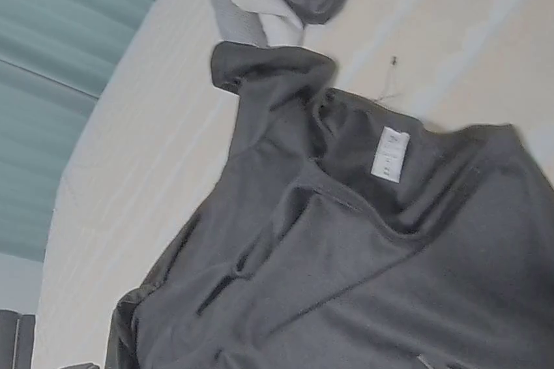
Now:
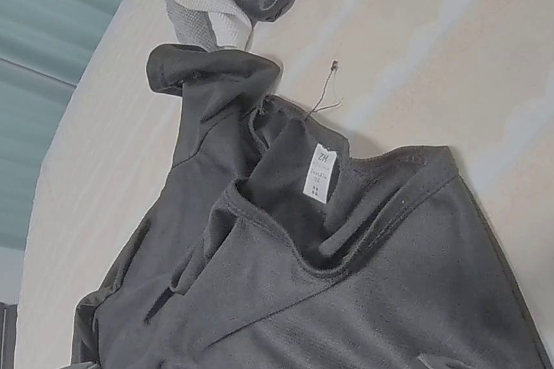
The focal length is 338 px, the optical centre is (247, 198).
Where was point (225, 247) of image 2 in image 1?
[299, 225]
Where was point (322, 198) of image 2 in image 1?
[393, 177]
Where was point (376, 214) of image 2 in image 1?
[451, 185]
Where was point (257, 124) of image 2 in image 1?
[321, 114]
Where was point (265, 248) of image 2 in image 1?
[343, 221]
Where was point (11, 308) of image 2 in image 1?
[26, 316]
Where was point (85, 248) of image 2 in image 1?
[117, 249]
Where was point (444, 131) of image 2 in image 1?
[504, 112]
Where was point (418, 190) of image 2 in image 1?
[489, 159]
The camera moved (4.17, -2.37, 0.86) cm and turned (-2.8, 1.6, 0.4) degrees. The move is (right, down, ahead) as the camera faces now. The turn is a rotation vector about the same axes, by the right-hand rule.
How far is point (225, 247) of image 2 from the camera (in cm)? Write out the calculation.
Same point in image 1: (299, 225)
Lens distortion: small
Without the rotation = (299, 225) rotated by (2.8, -1.6, -0.4) degrees = (289, 208)
Shift in x = 289 - 225 = 64 px
Pixels from centre = 289 - 247 = 42 px
Depth = (focal length * move right - pixels from centre * move ahead) / shift = (338 * 4.17 - 42 * 0.86) / 64 = (1409.46 - 36.12) / 64 = 1373.34 / 64 = 21.5 cm
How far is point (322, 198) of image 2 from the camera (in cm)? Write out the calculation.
Same point in image 1: (393, 177)
Lens distortion: too large to triangulate
Depth ≈ 19.6 cm
